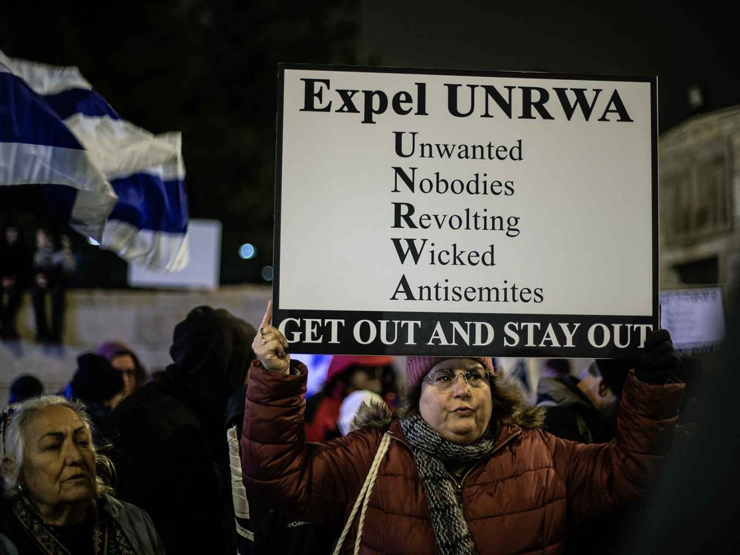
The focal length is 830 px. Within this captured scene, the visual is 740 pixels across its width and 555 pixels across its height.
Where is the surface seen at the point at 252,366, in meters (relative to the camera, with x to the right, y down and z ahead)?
(-0.38, 0.29, 2.73)

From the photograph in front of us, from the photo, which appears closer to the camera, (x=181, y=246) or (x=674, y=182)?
(x=181, y=246)

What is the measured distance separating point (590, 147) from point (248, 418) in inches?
61.1

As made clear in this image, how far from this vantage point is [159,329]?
1210 centimetres

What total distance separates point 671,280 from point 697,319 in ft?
27.9

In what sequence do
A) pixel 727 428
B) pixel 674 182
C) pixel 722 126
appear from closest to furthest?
pixel 727 428 → pixel 722 126 → pixel 674 182

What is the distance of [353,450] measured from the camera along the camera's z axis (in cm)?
297

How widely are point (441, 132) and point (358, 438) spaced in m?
1.15

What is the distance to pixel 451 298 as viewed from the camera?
2894mm

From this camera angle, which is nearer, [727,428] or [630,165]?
[727,428]

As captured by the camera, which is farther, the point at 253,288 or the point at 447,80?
the point at 253,288

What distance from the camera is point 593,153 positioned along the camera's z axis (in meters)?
3.01

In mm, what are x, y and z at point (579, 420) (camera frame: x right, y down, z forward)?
(1066, 726, 4203)

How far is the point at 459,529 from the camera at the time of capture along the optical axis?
2735 mm

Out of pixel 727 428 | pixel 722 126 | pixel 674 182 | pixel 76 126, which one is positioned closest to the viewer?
pixel 727 428

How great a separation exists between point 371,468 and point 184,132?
16.6 m

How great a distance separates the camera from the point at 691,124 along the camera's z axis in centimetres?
1112

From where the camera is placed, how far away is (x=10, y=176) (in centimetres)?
416

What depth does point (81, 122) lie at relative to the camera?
18.1 ft

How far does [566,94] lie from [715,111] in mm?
7849

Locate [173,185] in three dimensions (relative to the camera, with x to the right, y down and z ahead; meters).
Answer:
(-1.42, -0.67, 6.00)

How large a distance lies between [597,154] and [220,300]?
9.79 m

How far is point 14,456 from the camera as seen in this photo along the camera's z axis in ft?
11.0
